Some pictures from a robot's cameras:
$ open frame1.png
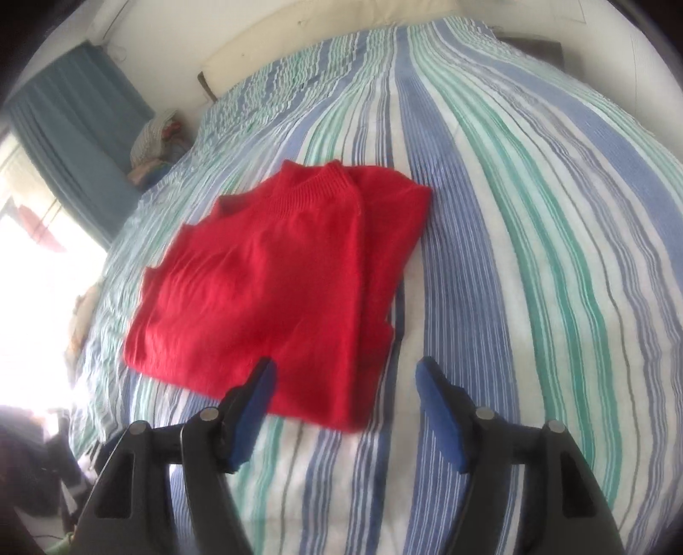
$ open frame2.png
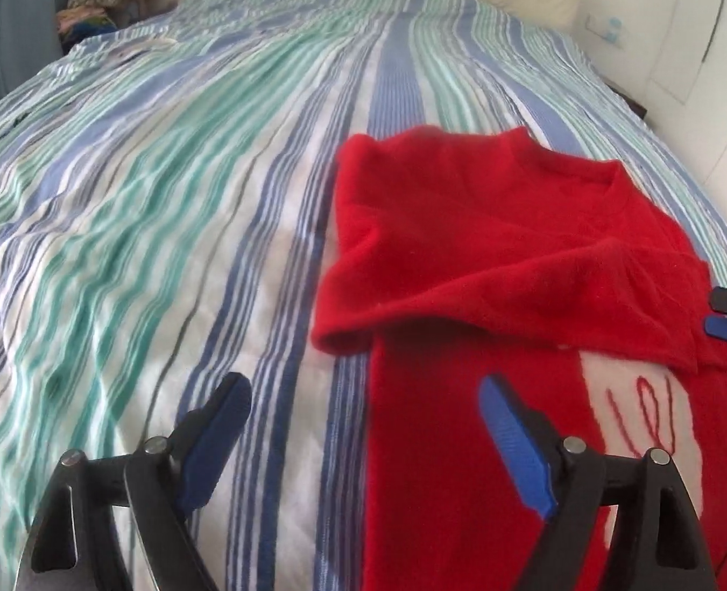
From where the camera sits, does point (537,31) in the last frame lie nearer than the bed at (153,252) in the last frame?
nope

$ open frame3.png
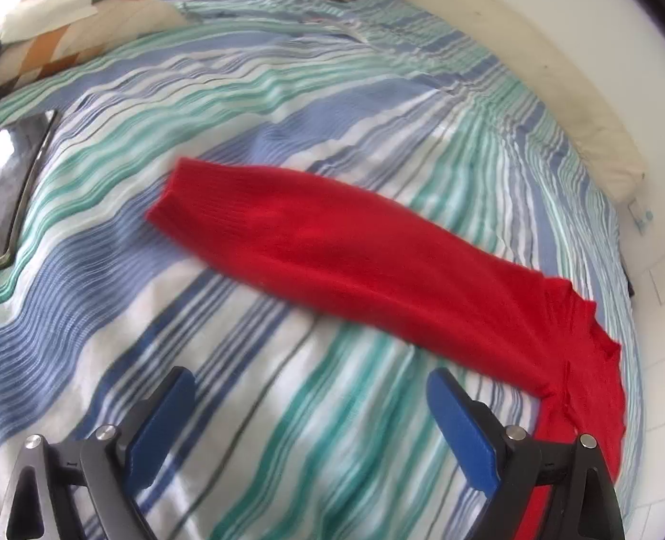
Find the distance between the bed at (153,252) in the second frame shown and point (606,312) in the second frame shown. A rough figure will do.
~255 millimeters

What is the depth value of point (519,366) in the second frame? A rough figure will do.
142 millimeters.

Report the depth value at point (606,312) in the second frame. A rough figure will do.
It's about 152 millimeters away.

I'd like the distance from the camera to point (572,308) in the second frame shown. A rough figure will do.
153 millimeters, roughly.

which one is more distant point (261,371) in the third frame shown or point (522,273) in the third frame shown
That would be point (522,273) in the third frame shown.

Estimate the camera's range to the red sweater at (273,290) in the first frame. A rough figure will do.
Around 200 millimeters.

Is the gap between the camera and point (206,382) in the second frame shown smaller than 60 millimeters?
nope

